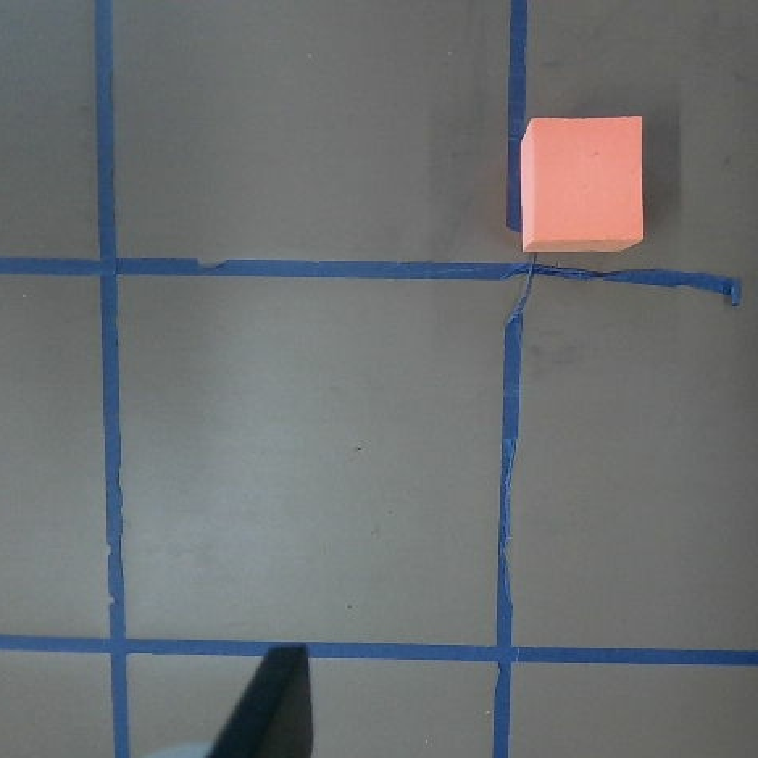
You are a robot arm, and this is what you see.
find the forward offset of the orange block near column 579, row 162 from the fingertips along the gripper's pointing direction
In inches, please.
=> 9.5
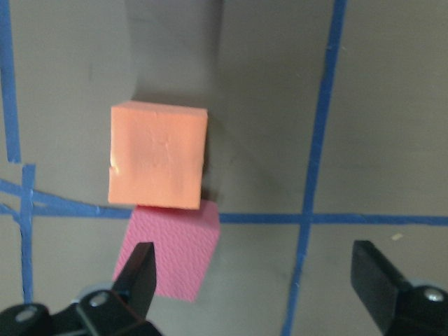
find the forward offset of the orange block near column 157, row 143 from the fingertips along the gripper's pointing direction
In inches, please.
=> 2.0
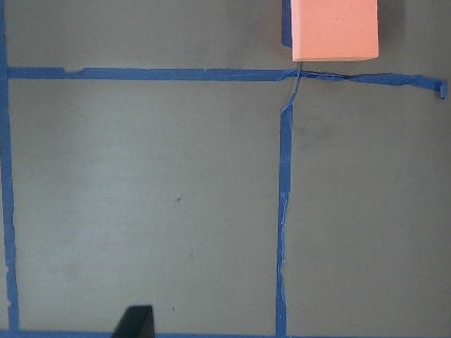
find the forward offset of the orange block near column 333, row 3 from the fingertips along the gripper's pointing direction
In inches, please.
=> 8.1
